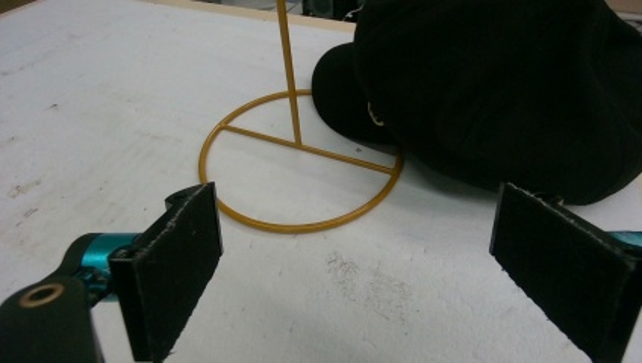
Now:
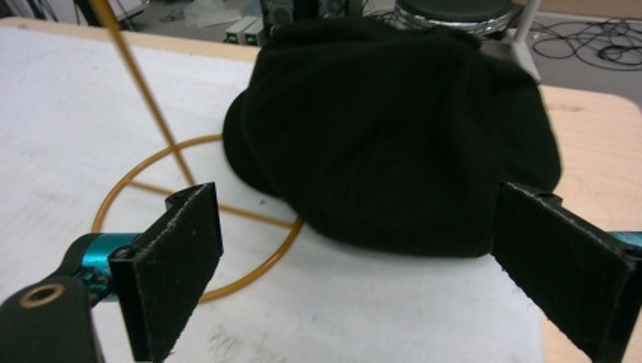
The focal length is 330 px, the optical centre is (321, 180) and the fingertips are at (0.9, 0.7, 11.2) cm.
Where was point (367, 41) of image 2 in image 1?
out of view
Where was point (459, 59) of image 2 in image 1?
[589, 4]
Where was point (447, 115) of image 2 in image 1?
[571, 60]
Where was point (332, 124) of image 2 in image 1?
[454, 65]
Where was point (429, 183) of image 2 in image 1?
[550, 125]
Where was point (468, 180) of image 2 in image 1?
[593, 122]
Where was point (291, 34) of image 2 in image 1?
out of view
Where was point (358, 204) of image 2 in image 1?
[477, 142]
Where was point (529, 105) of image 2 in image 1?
[640, 62]
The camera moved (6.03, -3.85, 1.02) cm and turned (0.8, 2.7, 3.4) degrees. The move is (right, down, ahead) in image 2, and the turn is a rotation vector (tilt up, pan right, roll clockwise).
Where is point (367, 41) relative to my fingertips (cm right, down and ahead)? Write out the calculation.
In image 1: out of view, so can't triangulate
Depth ~ 21.1 cm
Right of the camera = (x - centre x) * depth / focal length = (367 - 321) * 21.1 / 330 = 2.9 cm
Down from the camera = (y - centre y) * depth / focal length = (41 - 180) * 21.1 / 330 = -8.9 cm
From the fingertips = (right, down, depth) - fingertips = (2.9, -8.9, 21.1) - (0.9, 0.7, 11.2) = (2.0, -9.6, 9.9) cm
Would closing now pinch that exact spot? no
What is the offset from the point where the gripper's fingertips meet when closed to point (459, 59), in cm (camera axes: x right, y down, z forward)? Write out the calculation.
In image 1: (589, 4)
Lens distortion: small
Corrected for the turn = (589, 4) rotated by (-0.8, -2.7, -3.4) degrees = (552, 1)
Parallax in x = 552 - 459 = 93 px
Pixels from centre = 552 - 321 = 231 px
Depth = (focal length * move right - pixels from centre * move ahead) / parallax = (330 * 6.03 - 231 * 1.02) / 93 = (1989.9 - 235.62) / 93 = 1754.28 / 93 = 18.9 cm
Right of the camera = (x - centre x) * depth / focal length = (459 - 321) * 18.9 / 330 = 7.9 cm
Down from the camera = (y - centre y) * depth / focal length = (59 - 180) * 18.9 / 330 = -6.9 cm
From the fingertips = (right, down, depth) - fingertips = (7.9, -6.9, 18.9) - (0.9, 0.7, 11.2) = (7.0, -7.6, 7.7) cm
Would closing now pinch that exact spot? no
